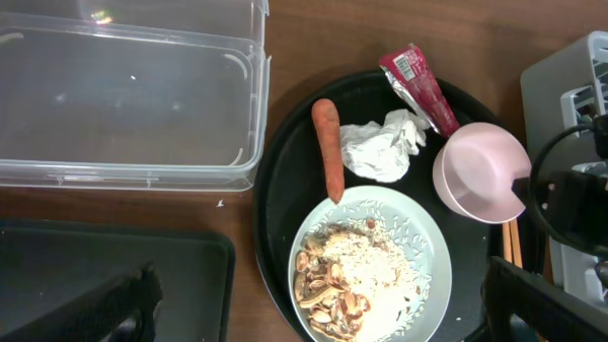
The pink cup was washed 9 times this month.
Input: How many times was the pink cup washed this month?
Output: 9 times
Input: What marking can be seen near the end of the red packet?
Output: It has a black and white printed code on a pale patch.
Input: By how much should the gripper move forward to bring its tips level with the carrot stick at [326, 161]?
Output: 26 centimeters
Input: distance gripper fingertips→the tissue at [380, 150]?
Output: 30 centimeters
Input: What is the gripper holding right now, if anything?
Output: Nothing
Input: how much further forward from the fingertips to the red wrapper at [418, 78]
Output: 35 centimeters
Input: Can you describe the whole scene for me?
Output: A wooden table is seen from above, with a clear plastic container, a dark rectangular tray and a round black tray on it. The round tray holds a plate of rice grains and brown scraps, along with a carrot, a crumpled white tissue, a red packet and a pink cup. A grey plastic crate or basket stands at the right, and dark gripper parts show at the edges.
